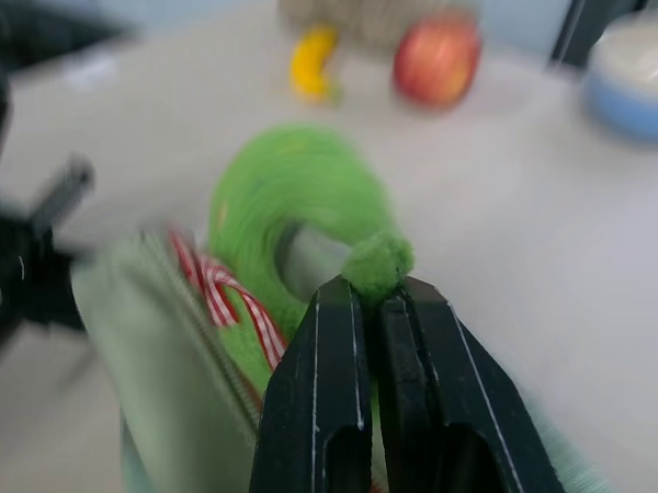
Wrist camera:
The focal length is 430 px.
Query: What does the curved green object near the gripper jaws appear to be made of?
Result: Soft plush fabric
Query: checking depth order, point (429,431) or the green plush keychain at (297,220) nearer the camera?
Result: point (429,431)
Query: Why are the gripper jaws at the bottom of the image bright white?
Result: The gripper jaws are not white; they are black.
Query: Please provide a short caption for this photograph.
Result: Robot gripper grasping a green plush item
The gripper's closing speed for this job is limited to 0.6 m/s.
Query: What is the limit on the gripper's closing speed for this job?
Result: The gripper's closing speed is limited to 0.6 m/s.
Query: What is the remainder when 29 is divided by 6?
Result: The remainder is 5.
